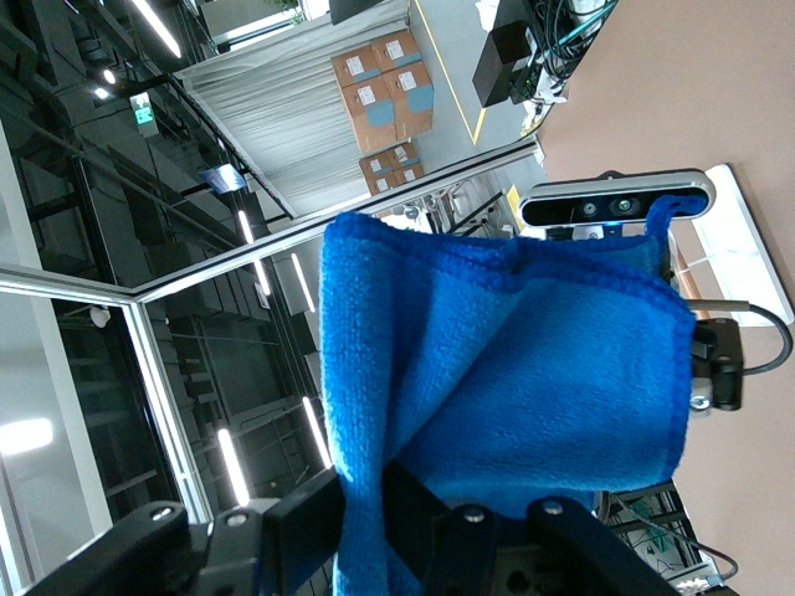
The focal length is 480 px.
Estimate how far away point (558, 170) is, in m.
1.214
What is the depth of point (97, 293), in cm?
135.4
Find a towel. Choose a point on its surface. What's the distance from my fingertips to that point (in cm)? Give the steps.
Where the fingertips would meet: at (368, 474), depth ≈ 16.4 cm
Towel: at (517, 366), depth ≈ 14.4 cm
Ahead = object depth - fingertip depth = 14.4 - 16.4 = -2.0 cm
Right of the fingertips ≈ 4.6 cm
Down from the fingertips ≈ -4.0 cm
Straight-line distance = sqrt(ahead^2 + right^2 + down^2) = sqrt((-2.0)^2 + 4.6^2 + (-4.0)^2) = 6.4 cm
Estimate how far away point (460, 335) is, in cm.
13.0
